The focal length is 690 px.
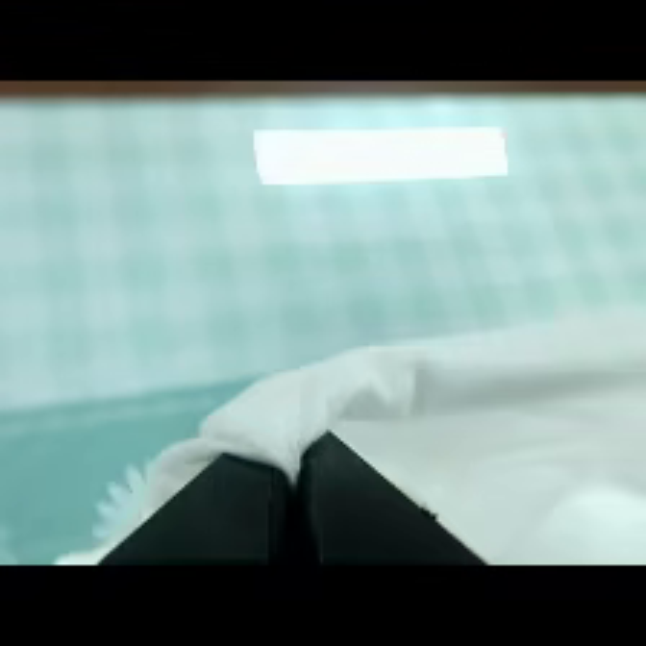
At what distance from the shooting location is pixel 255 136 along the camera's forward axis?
825mm

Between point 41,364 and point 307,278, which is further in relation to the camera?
point 307,278

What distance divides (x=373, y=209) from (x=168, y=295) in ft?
0.888

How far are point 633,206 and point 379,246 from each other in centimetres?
37.8

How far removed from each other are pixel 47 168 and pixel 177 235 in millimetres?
155

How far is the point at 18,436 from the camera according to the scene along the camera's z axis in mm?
611

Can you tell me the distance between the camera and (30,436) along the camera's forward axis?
61.3 cm

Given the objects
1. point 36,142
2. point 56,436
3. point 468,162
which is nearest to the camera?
point 56,436

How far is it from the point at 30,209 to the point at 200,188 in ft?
0.593

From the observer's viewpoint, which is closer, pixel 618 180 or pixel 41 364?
pixel 41 364

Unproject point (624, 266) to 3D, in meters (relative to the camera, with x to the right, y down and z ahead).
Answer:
(0.410, -0.086, 0.878)

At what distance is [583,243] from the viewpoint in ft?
2.868

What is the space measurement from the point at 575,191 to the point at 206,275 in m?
0.507

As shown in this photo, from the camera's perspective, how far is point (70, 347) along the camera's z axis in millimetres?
658

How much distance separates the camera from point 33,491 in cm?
59.6

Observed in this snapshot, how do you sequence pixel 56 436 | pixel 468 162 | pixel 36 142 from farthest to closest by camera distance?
1. pixel 468 162
2. pixel 36 142
3. pixel 56 436

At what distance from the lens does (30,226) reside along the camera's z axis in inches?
27.74

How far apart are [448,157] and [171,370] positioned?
17.98 inches

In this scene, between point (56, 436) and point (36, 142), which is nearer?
point (56, 436)

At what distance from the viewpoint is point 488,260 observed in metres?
0.828

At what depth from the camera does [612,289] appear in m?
0.858

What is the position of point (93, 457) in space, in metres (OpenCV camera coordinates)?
(-0.186, 0.110, 0.620)

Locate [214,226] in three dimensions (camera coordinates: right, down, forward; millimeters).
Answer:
(-94, -118, 757)
